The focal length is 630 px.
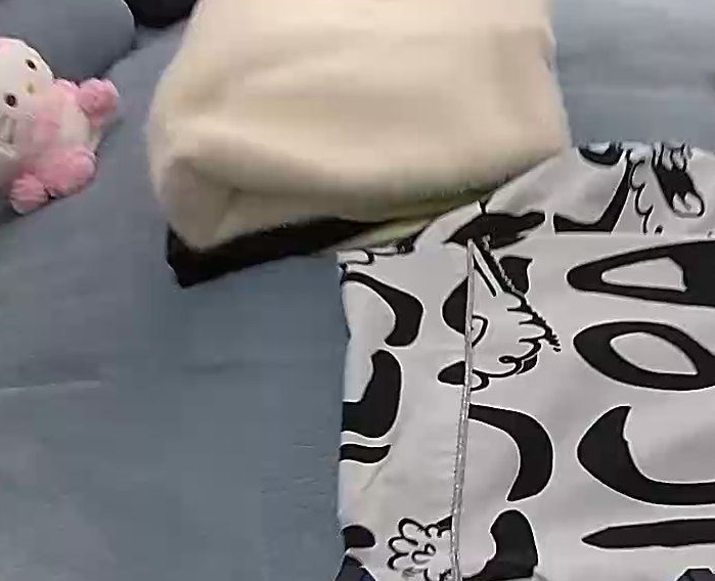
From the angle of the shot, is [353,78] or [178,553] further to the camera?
[353,78]

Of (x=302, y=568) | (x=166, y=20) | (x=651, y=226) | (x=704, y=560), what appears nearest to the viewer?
(x=704, y=560)

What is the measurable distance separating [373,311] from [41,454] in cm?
18.7

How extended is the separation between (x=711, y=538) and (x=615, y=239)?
0.157 meters

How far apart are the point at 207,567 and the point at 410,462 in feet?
0.296

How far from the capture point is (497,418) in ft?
0.754

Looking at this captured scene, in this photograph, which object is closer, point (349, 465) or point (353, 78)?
point (349, 465)

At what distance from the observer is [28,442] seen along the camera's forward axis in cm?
30.0

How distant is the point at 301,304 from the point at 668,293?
182 mm

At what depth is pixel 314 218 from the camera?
1.156 ft

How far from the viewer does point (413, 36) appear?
0.384 meters

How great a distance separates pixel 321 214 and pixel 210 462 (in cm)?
15.1

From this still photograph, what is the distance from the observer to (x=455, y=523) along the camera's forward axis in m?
0.201

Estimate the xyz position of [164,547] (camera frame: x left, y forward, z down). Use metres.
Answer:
(0.083, 0.234, 0.098)

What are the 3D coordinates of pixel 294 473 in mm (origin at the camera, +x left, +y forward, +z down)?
(27, 248, 72)

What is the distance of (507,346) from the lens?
256 mm

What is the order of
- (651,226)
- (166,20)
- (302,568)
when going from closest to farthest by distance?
(302,568)
(651,226)
(166,20)

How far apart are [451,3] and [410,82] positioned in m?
0.108

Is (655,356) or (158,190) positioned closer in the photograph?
(655,356)

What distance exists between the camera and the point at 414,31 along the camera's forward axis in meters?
0.389

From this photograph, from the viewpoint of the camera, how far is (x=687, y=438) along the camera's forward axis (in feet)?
0.669

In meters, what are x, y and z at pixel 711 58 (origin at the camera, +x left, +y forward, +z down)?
(-0.293, 0.472, -0.223)

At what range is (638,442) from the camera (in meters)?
0.209
